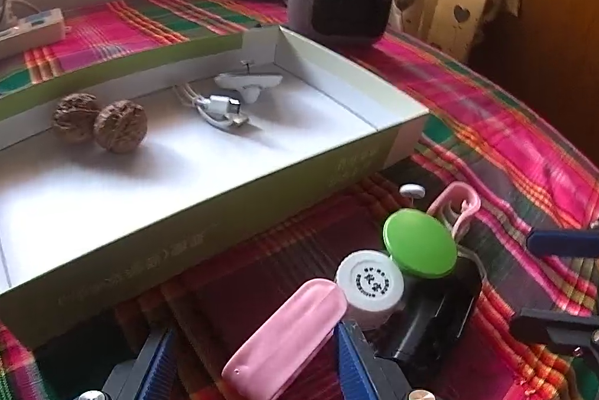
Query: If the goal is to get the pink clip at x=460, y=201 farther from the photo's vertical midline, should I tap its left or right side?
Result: left
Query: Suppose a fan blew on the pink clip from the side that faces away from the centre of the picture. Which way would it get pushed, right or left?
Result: left
